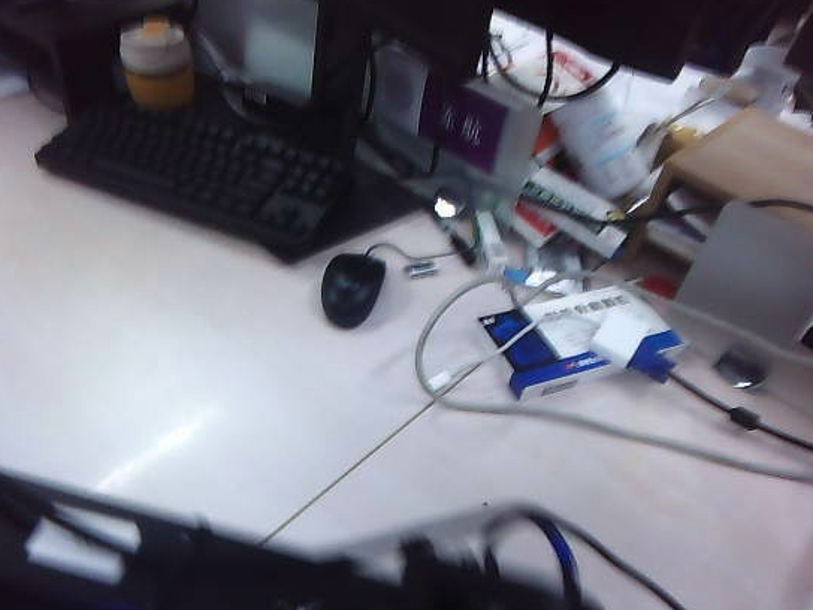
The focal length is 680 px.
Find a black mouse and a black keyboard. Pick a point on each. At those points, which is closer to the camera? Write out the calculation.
Black mouse: at (354, 277), depth ≈ 68.9 cm
Black keyboard: at (238, 180), depth ≈ 77.5 cm
Compare the depths: 68.9 < 77.5
Closer: black mouse
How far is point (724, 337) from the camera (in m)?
0.68
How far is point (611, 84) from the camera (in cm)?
78.6
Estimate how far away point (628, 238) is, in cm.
75.9
